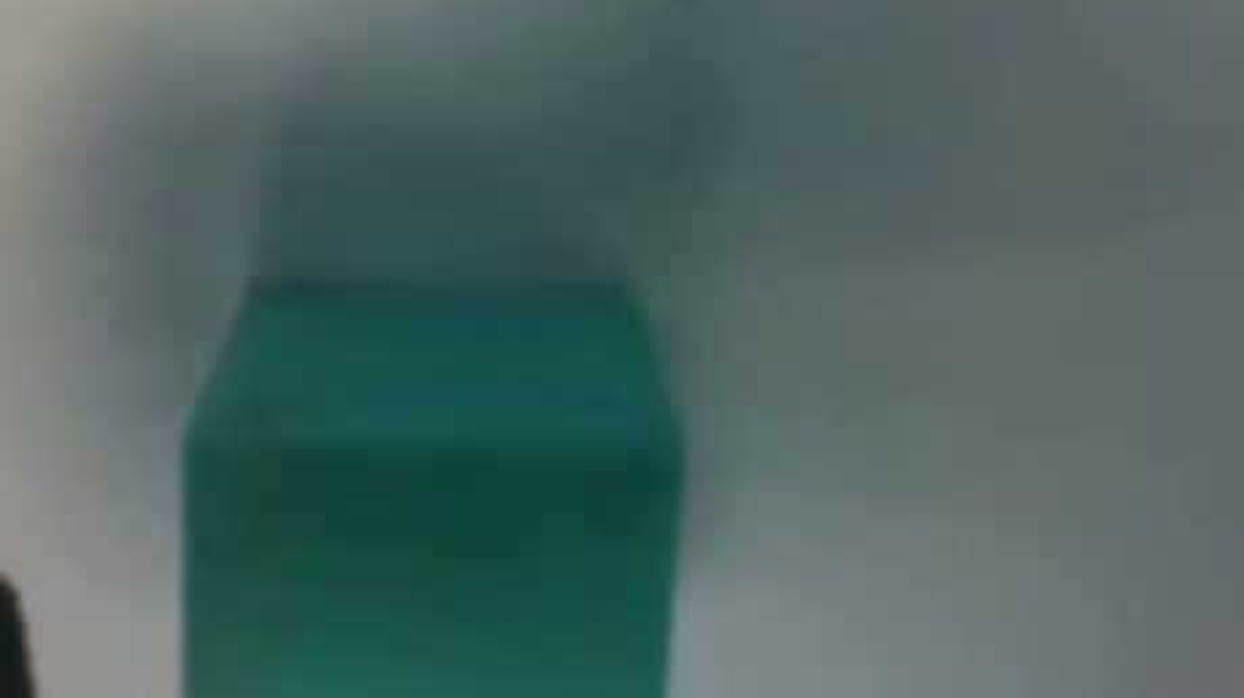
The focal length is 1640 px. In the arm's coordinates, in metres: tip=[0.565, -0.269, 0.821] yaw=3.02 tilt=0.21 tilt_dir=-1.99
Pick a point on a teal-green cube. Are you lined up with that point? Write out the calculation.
Teal-green cube: pixel (431, 469)
Where the gripper would land: (643, 551)
Error right in the picture ≈ -0.017 m
Error up in the picture ≈ 0.007 m
Picture right, in the arm's axes = (cos(yaw), sin(yaw)) = (cos(3.02), sin(3.02)) = (-0.993, 0.121)
Picture up, in the arm's axes = (-sin(yaw), cos(yaw)) = (-0.121, -0.993)
Move = error right × picture right + error up × picture up = -0.017 × (-0.993, 0.121) + 0.007 × (-0.121, -0.993) = (0.016, -0.009) m
Target = tip + move = (0.565, -0.269) + (0.016, -0.009) = (0.581, -0.278) m
Length of the move = √(0.016² + (-0.009)²) = 0.018 m
Lined up (within 0.02 m)? 0.018 < 0.02, so yes
